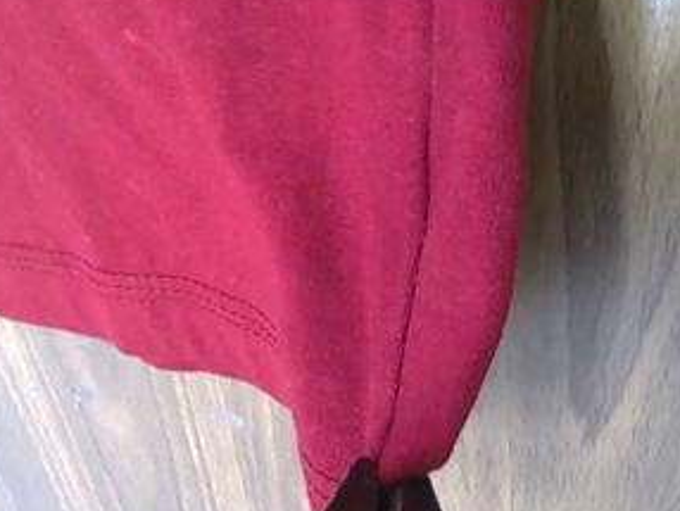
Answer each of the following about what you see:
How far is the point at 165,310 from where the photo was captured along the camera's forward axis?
0.741 ft

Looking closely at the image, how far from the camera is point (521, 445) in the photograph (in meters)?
0.195

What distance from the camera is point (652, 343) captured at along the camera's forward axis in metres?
0.160

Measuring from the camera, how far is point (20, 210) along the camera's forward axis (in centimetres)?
24.0

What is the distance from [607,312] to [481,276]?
0.032m

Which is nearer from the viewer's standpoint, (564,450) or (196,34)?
(196,34)

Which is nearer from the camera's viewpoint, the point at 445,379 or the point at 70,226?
the point at 445,379

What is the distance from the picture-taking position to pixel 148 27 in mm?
174

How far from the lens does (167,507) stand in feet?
1.018

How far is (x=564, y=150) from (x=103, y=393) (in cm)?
18.3

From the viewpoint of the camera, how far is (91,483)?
0.332 metres

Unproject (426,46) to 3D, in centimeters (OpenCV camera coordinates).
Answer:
(1.3, -3.1, 14.1)

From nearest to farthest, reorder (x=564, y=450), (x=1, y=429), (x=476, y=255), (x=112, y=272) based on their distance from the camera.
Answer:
(x=476, y=255) < (x=564, y=450) < (x=112, y=272) < (x=1, y=429)

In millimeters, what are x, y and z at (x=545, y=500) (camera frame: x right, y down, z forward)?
(46, 55, 203)

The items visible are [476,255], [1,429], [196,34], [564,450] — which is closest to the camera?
[476,255]

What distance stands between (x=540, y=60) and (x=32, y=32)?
0.108 m

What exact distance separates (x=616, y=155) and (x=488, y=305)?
0.031 meters

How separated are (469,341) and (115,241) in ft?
0.347

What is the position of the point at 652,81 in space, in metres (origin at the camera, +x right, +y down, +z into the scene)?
(0.045, -0.025, 0.133)

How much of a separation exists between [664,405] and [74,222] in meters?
0.139

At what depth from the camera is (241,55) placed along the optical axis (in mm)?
162

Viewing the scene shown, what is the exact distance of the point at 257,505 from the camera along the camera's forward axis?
27.5cm

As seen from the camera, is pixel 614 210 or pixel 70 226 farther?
pixel 70 226
